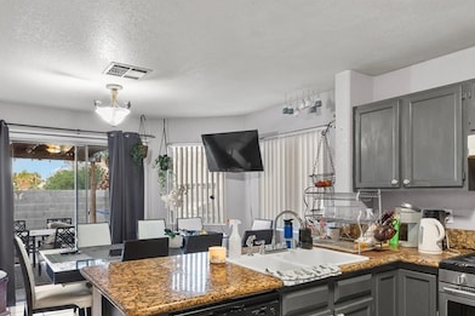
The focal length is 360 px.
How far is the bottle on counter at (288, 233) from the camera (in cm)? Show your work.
Endpoints: (288, 218), (288, 248)
Physical size ≈ 24.4 cm
Size in pixels = 248 − 218 = 30 px
Distance = focal length × physical size / size in pixels = 360 × 24.4 / 30 = 292.8 cm
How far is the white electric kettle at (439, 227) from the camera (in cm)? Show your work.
Endpoints: (433, 209), (433, 253)
Physical size ≈ 32.9 cm
Size in pixels = 253 − 209 = 44 px
Distance = focal length × physical size / size in pixels = 360 × 32.9 / 44 = 269.2 cm
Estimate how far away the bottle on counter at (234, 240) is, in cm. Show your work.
Endpoints: (234, 219), (234, 258)
Physical size ≈ 26.5 cm
Size in pixels = 258 − 219 = 39 px
Distance = focal length × physical size / size in pixels = 360 × 26.5 / 39 = 244.6 cm
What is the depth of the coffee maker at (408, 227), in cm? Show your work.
Endpoints: (410, 203), (403, 246)
Physical size ≈ 36.1 cm
Size in pixels = √((410 − 403)² + (246 − 203)²) = 44 px
Distance = focal length × physical size / size in pixels = 360 × 36.1 / 44 = 295.4 cm
